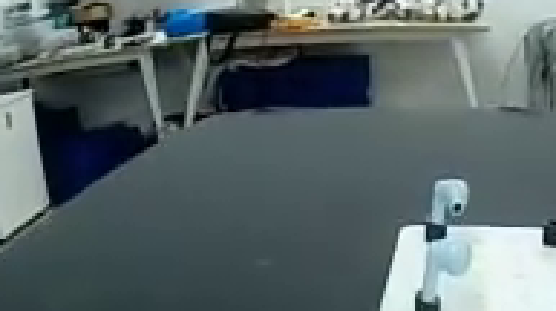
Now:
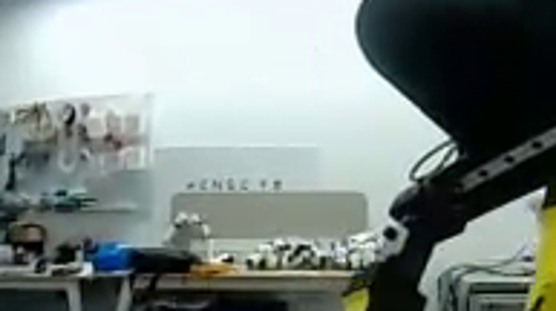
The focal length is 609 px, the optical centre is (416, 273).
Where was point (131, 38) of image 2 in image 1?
out of view
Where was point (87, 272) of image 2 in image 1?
[160, 39]
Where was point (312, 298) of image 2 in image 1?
[397, 48]
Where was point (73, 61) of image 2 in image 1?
out of view
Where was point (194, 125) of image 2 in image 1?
out of view
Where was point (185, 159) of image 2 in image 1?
out of view
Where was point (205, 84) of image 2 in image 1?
out of view
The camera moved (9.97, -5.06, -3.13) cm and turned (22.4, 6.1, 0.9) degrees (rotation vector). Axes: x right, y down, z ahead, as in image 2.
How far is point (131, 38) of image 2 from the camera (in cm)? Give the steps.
Match in image 1: out of view, so can't triangulate
Depth ≈ 305.0 cm
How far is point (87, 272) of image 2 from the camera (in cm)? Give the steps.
Match in image 1: (160, 39)
Lens distortion: too large to triangulate
Depth ≈ 253.6 cm
